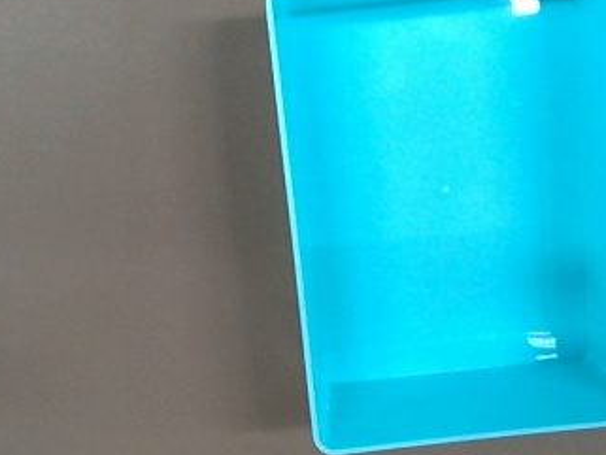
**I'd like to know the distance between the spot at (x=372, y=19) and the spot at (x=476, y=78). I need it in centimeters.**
9.1cm

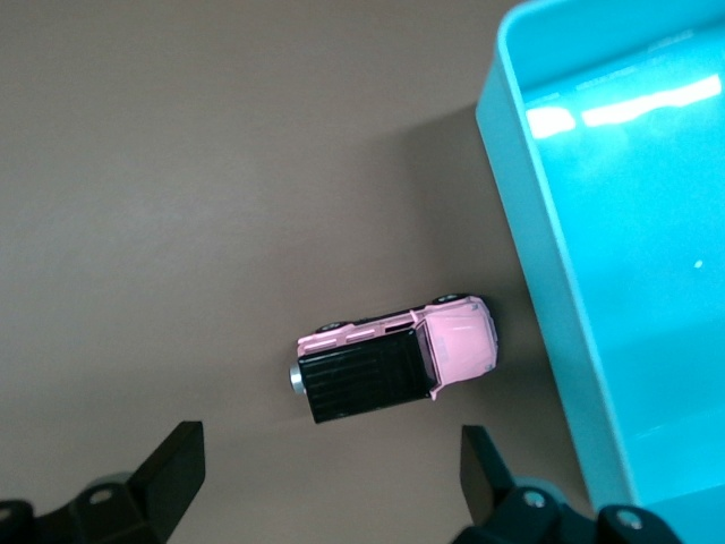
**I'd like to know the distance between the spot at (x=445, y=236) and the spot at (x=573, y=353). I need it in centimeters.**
13.1cm

